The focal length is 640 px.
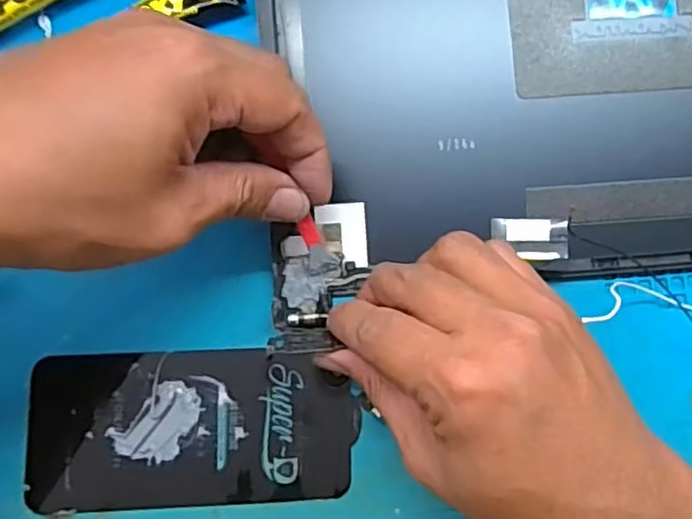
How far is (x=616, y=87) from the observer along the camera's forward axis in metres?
0.29

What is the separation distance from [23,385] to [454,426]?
0.21 meters

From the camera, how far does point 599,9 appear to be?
0.29m

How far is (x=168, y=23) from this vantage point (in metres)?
0.22

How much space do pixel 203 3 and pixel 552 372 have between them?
9.28 inches

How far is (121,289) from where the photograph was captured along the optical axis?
31.8 centimetres

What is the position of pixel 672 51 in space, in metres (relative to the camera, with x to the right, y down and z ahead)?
(0.160, -0.102, 0.284)

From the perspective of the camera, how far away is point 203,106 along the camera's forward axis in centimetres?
22.0

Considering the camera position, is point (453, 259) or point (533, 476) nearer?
point (533, 476)

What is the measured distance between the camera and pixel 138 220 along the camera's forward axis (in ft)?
0.72

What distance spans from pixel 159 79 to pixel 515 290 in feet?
0.46

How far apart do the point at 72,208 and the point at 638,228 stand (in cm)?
23.2

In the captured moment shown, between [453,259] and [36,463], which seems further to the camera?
[36,463]

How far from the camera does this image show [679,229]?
0.28 metres

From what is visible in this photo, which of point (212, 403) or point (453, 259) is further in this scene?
point (212, 403)

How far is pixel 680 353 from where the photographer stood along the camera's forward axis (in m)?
0.28

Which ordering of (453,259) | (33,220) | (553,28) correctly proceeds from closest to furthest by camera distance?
(33,220), (453,259), (553,28)

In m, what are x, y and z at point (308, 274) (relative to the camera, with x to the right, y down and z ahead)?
(-0.015, 0.006, 0.303)

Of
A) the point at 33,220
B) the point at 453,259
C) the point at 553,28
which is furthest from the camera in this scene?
the point at 553,28

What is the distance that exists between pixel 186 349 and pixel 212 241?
5.2 centimetres

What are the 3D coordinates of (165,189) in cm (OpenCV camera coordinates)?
(-5.7, -2.4, 22.3)

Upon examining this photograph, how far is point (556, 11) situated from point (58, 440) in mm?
305

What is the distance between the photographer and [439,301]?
0.23 m
